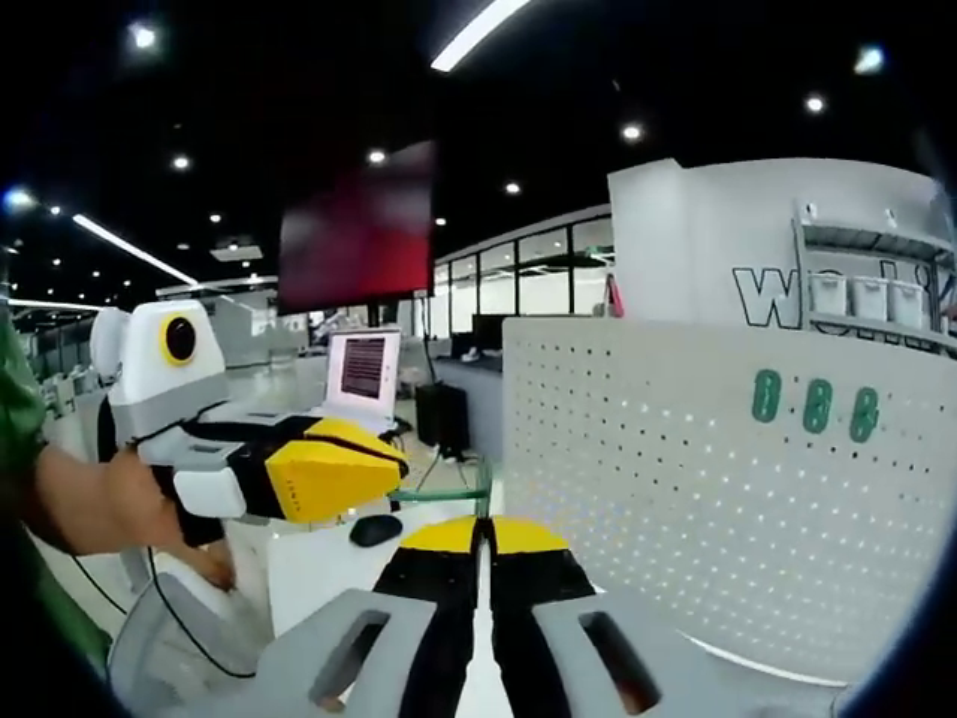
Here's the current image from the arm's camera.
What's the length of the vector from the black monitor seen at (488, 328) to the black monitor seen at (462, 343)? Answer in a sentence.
In the real scene, the black monitor seen at (488, 328) and the black monitor seen at (462, 343) are separated by 282 millimetres, point to point.
